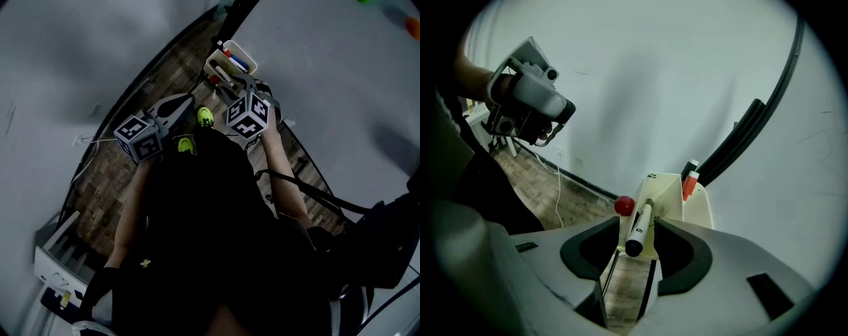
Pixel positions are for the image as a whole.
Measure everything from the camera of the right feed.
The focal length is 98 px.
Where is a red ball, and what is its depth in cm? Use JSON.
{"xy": [624, 206], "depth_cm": 12.8}
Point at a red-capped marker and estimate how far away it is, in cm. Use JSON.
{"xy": [690, 185], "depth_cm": 12.7}
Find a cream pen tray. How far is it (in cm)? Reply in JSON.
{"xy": [669, 192], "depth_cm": 15.8}
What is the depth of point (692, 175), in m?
0.126
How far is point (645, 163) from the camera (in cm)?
65.8
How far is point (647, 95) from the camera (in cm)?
41.5
